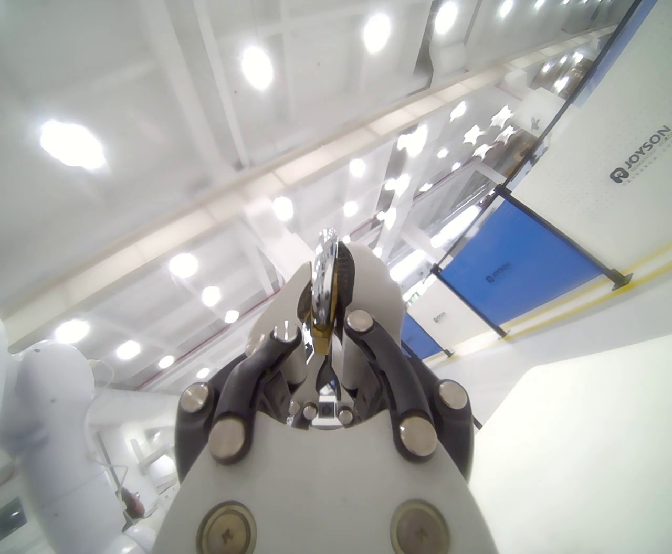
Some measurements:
(1) I want to know how far the spot at pixel <154, 357> is from the camera. In m, please.
Solution: 4.72
(2) Compared to the spot at pixel <277, 178>, how much farther from the lens is the spot at pixel <156, 383> (m)?
Solution: 1.55
(3) how much further is the spot at pixel <376, 80> than the spot at pixel <149, 50> from the cam
In m, please.
Solution: 1.55
(4) How long would a straight line from the spot at pixel <277, 178> to the spot at pixel <442, 170> be (m)?
Solution: 4.08
(5) At what distance from the camera does the spot at pixel <442, 170> appear (m)?
Solution: 5.70
(6) What's the distance between the spot at pixel <149, 50> and the spot at pixel <376, 80> (m)?
Solution: 2.84
(7) How far back from the lens is the spot at pixel <325, 99> (m)?
Solution: 3.38
